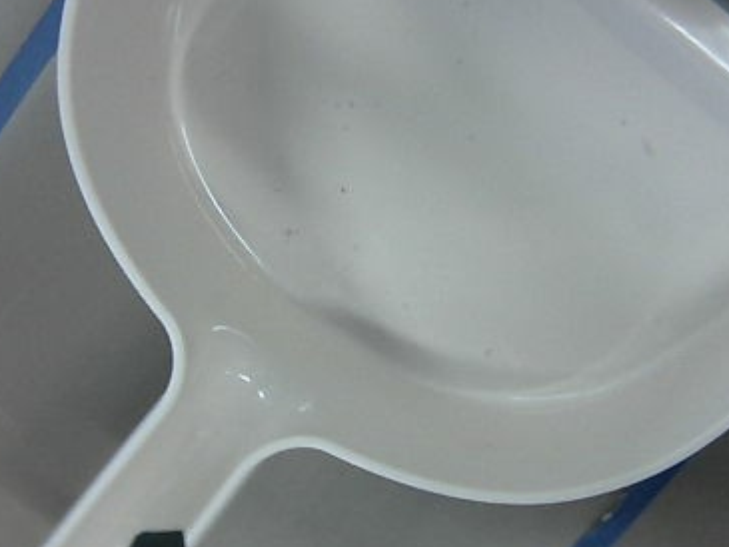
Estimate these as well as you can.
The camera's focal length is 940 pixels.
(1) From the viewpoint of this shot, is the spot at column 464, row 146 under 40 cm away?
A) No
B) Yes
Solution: B
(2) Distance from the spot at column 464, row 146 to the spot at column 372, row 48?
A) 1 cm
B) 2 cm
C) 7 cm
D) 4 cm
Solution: D
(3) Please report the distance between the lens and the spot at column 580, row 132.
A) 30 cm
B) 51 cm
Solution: A
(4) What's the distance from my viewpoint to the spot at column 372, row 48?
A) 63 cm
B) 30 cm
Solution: B
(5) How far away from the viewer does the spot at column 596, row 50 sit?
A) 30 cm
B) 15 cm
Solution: A
